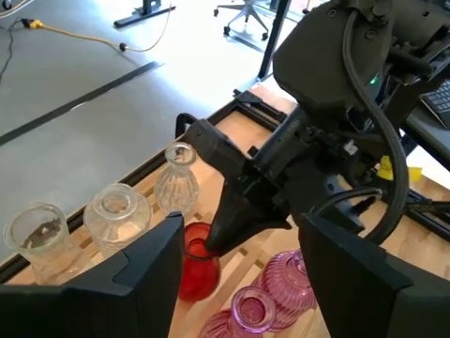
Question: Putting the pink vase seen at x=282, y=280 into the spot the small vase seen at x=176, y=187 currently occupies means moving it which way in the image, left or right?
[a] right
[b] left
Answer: [b]

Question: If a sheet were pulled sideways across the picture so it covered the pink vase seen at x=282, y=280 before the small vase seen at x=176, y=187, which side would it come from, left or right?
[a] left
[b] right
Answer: [b]

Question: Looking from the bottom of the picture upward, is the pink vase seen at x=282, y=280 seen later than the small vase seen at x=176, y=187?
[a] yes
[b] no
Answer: [b]

